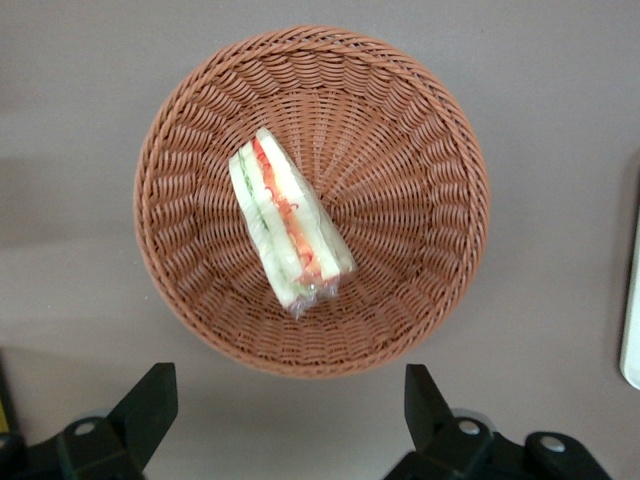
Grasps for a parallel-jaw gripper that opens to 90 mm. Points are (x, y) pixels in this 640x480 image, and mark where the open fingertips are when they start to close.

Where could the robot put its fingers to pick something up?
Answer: [[259, 274], [337, 218]]

